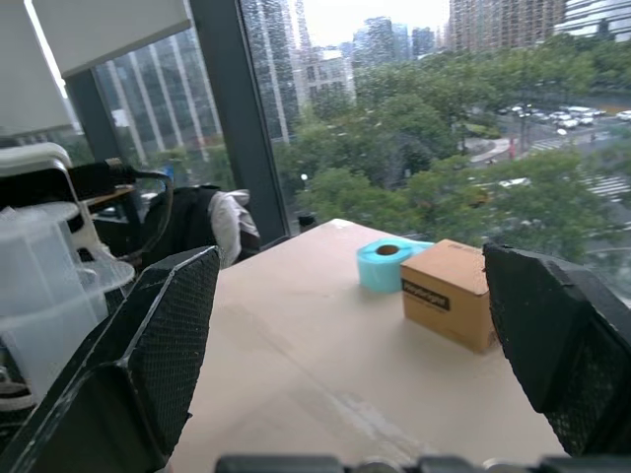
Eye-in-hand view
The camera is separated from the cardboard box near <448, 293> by 46.6 centimeters.
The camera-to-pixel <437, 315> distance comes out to 49.3 centimeters.
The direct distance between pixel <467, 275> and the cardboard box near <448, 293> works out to 3.2 centimeters.
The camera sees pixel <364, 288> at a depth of 64.3 centimeters.
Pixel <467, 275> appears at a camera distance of 46.6 centimeters.
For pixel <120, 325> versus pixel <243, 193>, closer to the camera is pixel <120, 325>.
